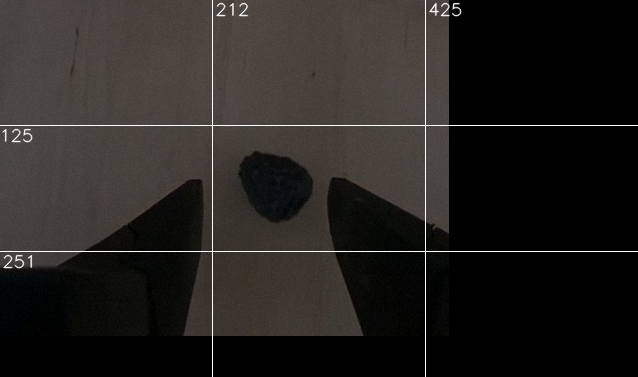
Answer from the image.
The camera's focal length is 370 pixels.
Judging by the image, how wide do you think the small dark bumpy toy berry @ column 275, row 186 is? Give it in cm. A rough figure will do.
3

